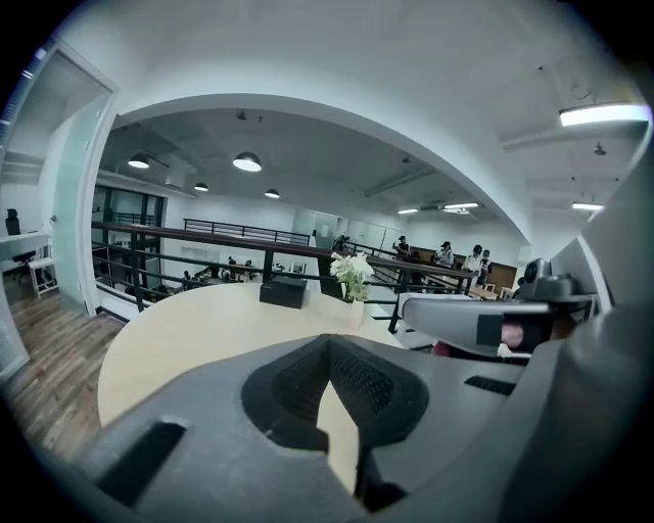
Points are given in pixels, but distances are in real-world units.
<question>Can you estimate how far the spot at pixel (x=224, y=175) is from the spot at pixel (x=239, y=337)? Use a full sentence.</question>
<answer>The estimated distance from the spot at pixel (x=224, y=175) to the spot at pixel (x=239, y=337) is 631 cm.</answer>
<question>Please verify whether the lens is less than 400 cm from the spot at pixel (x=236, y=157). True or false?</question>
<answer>True</answer>
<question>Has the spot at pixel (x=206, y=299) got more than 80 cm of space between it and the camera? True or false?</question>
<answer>False</answer>
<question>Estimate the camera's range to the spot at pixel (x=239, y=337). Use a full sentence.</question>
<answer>As far as I can tell, the spot at pixel (x=239, y=337) is 42 cm from the camera.</answer>
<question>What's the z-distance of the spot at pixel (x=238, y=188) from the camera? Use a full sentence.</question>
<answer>As far as I can tell, the spot at pixel (x=238, y=188) is 485 cm from the camera.</answer>
